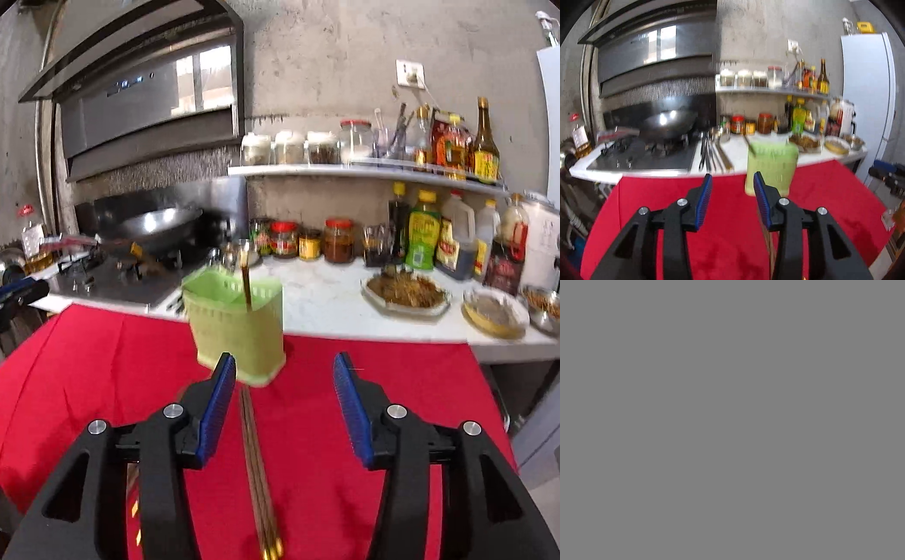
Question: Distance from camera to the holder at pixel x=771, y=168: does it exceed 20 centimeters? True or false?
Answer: true

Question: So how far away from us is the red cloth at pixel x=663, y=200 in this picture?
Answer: 34.3 centimeters

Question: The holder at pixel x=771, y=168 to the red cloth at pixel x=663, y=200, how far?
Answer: 33.2 centimeters

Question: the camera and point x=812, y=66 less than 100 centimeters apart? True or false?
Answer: true

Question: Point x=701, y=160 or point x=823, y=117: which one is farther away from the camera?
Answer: point x=823, y=117

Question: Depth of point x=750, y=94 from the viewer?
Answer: 78.9 centimeters

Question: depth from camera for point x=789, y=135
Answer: 82.8 centimeters

